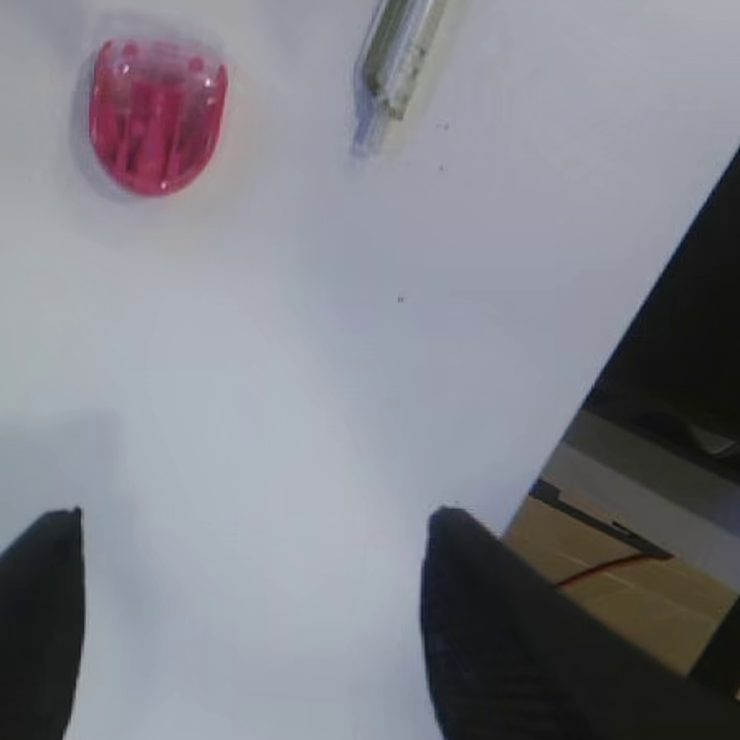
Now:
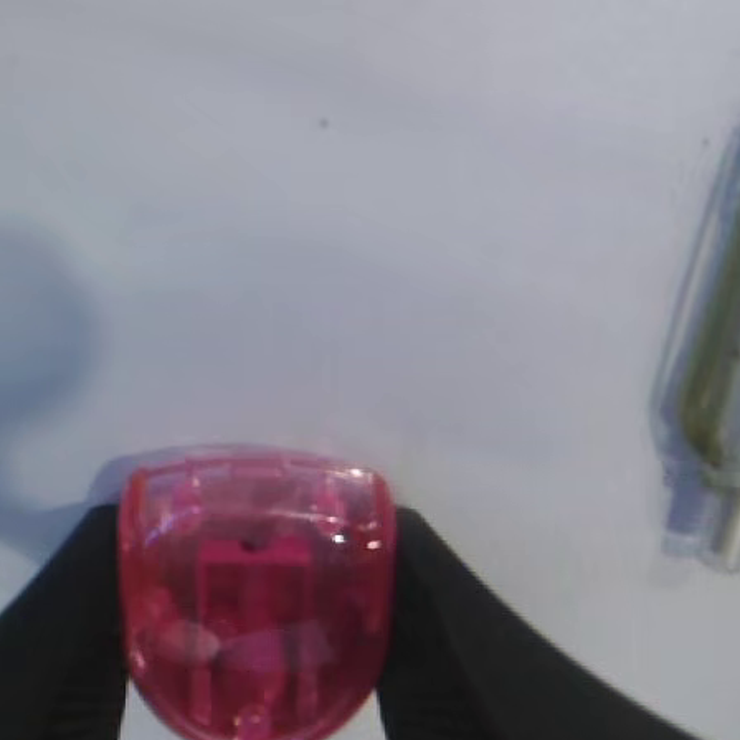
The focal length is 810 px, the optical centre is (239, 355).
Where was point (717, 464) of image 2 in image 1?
[375, 94]
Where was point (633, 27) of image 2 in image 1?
out of view
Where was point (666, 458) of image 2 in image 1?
[358, 100]
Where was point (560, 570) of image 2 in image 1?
[301, 152]
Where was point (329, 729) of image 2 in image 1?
[172, 179]
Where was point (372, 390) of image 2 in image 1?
[225, 31]
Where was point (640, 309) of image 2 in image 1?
[355, 15]
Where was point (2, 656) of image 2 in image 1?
on the gripper
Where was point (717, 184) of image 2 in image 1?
out of view
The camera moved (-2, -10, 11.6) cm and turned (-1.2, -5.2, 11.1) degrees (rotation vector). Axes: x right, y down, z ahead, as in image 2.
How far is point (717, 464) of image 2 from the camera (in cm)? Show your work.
Same point in image 1: (375, 94)
Lens distortion: small
Without the rotation = (375, 94) rotated by (1.2, 5.2, -11.1) degrees = (397, 42)
Parallax in y = 42 - 464 = -422 px
Pixels from centre = 42 - 355 = -313 px
Depth = (focal length * move down - pixels from centre * move ahead) / parallax = (810 * (-10) - (-313) * 11.6) / (-422) = (-8100 - (-3630.8)) / (-422) = -4469.2 / (-422) = 10.6 cm
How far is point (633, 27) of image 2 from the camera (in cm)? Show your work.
Same point in image 1: out of view, so can't triangulate
Estimated depth ≈ 9.9 cm
